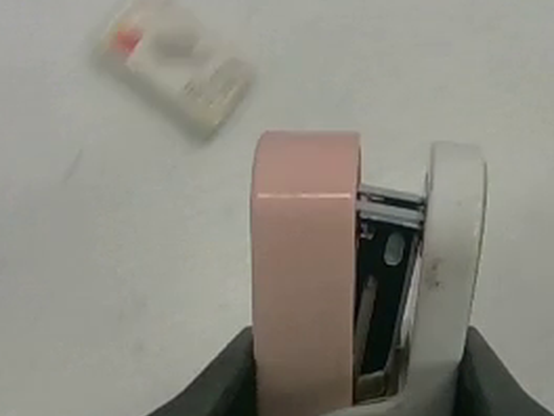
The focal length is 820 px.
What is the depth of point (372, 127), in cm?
32.9
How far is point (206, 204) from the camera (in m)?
0.309
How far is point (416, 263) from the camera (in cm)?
12.2
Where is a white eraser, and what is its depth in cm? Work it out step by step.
Location: (156, 43)
Opposite edges: (121, 14), (233, 109)
Span in the image = sqrt((233 - 121)**2 + (109 - 14)**2) = 147 px
True span ~ 5.5 cm
Distance = focal length * true span / span in the image = 820 * 5.5 / 147 = 30.7 cm
